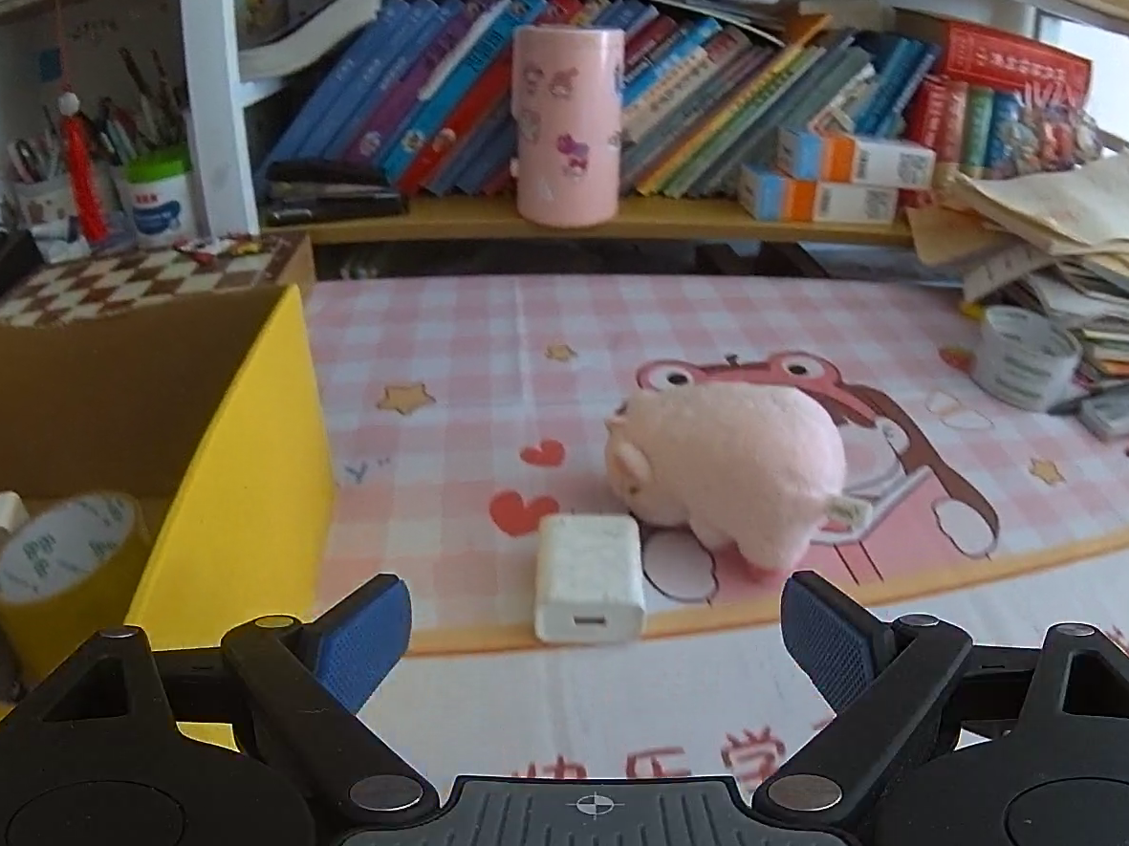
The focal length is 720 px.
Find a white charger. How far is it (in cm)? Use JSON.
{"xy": [589, 594], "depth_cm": 27.0}
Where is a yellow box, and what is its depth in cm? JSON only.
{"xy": [252, 439], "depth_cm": 22.5}
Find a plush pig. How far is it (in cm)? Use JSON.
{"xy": [730, 474], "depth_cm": 29.0}
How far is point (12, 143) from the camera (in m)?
0.558
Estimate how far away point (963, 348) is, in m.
0.515
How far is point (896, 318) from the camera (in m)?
0.553
